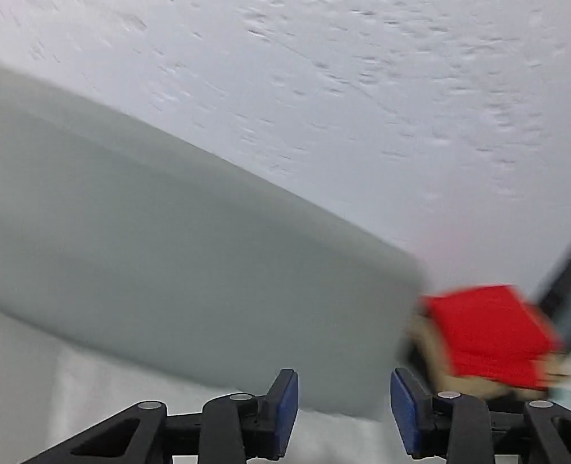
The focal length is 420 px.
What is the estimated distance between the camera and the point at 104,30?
1.748ft

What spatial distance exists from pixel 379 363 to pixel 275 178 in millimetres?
317

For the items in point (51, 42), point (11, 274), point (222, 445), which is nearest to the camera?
point (222, 445)

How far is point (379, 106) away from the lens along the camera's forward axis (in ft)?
2.01

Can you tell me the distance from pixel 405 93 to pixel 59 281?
1.806 ft

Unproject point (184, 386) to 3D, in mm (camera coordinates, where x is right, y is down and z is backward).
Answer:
(-121, 173, -454)

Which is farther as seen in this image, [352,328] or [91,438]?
[352,328]

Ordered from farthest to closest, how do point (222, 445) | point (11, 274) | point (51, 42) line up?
point (51, 42), point (11, 274), point (222, 445)

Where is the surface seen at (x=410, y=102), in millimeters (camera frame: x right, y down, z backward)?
(187, -205, -612)

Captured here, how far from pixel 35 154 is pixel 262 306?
0.36m

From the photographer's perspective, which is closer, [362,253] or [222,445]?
[222,445]

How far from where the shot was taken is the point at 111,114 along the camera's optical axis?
48.2cm

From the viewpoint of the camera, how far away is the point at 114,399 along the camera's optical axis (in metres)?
0.39

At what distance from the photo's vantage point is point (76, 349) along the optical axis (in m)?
0.42

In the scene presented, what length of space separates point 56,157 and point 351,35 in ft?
1.42

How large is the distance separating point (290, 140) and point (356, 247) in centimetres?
19.1

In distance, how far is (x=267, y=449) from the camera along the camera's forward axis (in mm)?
97

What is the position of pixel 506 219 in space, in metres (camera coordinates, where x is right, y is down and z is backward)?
(0.408, -0.031, -0.707)

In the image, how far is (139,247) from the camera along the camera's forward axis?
1.617ft

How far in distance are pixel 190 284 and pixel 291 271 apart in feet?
0.43

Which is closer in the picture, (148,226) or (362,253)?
(148,226)

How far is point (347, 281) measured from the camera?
22.29 inches

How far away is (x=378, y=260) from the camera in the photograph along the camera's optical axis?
1.892 feet
